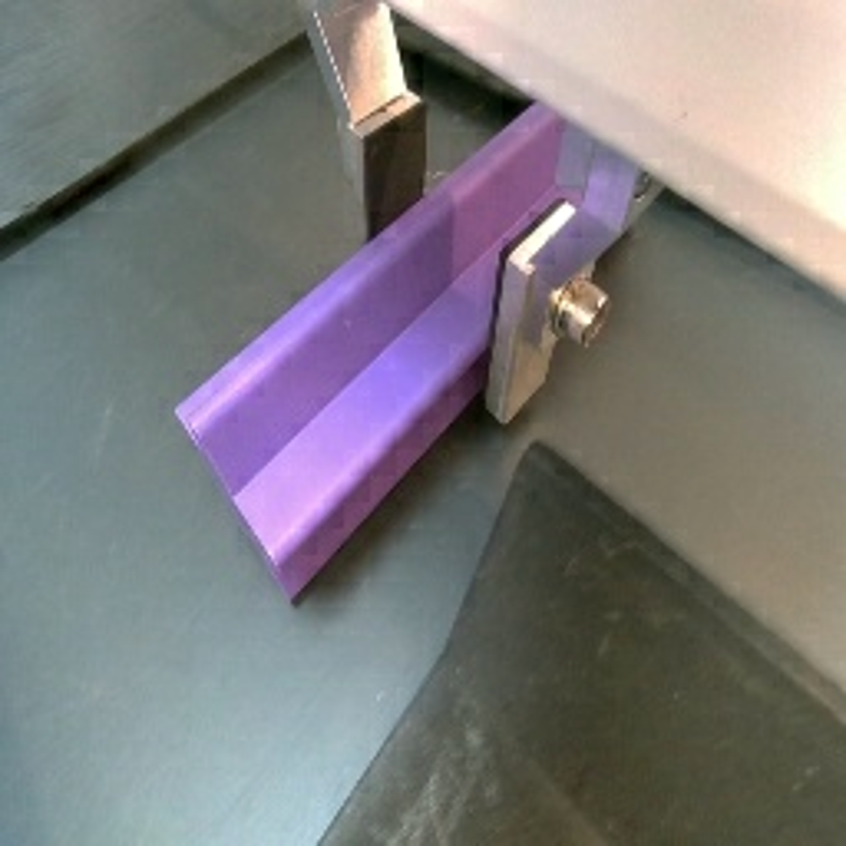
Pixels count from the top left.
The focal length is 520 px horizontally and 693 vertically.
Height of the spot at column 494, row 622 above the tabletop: 1.6 centimetres.
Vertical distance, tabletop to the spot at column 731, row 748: 2.7 centimetres.
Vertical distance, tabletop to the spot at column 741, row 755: 2.7 centimetres.
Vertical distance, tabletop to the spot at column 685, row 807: 1.8 centimetres.
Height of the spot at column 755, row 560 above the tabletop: 0.0 centimetres.
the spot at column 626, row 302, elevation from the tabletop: 0.0 centimetres.
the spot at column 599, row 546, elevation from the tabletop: 3.4 centimetres.
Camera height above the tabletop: 11.8 centimetres.
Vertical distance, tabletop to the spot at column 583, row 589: 2.8 centimetres.
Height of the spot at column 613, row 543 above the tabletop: 3.5 centimetres.
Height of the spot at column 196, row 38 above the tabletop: 2.1 centimetres.
